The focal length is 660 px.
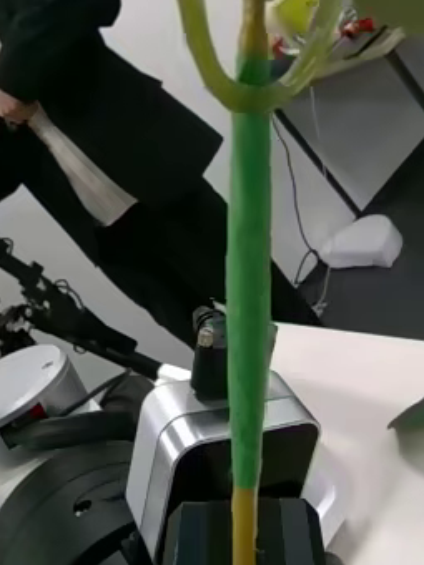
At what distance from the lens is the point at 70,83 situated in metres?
1.160

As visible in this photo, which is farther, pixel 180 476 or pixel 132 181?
pixel 132 181

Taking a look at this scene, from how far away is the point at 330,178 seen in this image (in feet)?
8.618

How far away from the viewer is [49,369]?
31.5cm

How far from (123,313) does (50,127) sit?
110.2 cm

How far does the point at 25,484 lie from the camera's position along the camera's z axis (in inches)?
10.67

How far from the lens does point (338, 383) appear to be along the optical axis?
2.426 ft

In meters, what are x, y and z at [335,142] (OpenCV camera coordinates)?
(0.502, -0.574, 2.609)

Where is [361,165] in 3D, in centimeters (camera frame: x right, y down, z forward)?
(62.7, -49.2, 268.9)

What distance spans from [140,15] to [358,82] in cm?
98.5

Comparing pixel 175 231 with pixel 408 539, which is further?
pixel 175 231

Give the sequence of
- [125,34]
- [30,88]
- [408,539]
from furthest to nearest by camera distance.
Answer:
[125,34] > [30,88] > [408,539]

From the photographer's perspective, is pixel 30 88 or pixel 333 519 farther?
pixel 30 88

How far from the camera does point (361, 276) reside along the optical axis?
2373 mm

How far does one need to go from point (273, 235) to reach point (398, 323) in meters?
0.668

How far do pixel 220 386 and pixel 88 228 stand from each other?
1214mm

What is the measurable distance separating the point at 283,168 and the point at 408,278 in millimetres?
661

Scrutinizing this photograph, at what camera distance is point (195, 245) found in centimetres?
131.8

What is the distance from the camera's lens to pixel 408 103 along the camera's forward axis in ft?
9.075

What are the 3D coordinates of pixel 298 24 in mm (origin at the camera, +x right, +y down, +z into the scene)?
(329, -984, 2381)

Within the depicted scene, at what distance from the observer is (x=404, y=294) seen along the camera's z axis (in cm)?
210.8

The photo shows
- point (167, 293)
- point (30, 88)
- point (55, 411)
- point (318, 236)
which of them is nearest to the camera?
point (55, 411)

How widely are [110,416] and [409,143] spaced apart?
2.748 metres
